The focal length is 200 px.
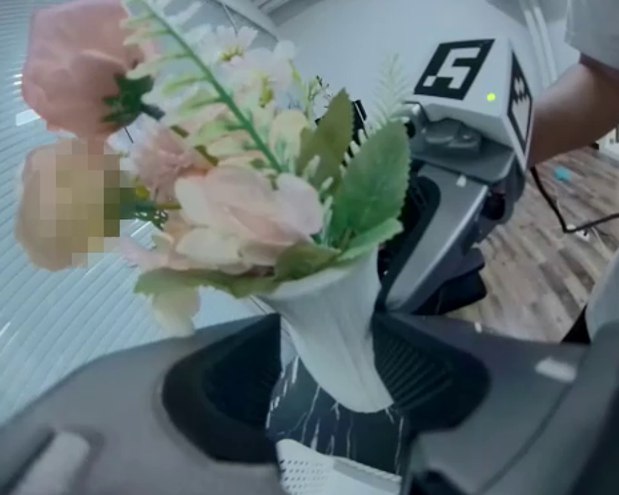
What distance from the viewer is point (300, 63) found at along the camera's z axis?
1.710 metres

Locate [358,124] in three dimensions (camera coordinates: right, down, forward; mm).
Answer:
(368, -921, 1300)

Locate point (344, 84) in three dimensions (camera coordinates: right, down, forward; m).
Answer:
(0.384, -1.858, 1.816)

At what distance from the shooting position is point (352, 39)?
4.944 ft

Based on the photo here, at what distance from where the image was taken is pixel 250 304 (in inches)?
26.99

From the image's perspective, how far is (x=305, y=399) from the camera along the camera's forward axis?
456mm

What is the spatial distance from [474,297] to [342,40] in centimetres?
269.9

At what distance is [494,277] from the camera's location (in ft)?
3.387

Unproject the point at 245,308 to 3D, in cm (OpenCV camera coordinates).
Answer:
(-21.5, 20.8, 66.6)

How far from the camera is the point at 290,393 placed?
1.589ft

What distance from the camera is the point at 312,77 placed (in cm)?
179.5

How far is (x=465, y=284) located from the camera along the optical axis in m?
0.642

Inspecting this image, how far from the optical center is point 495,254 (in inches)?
43.72
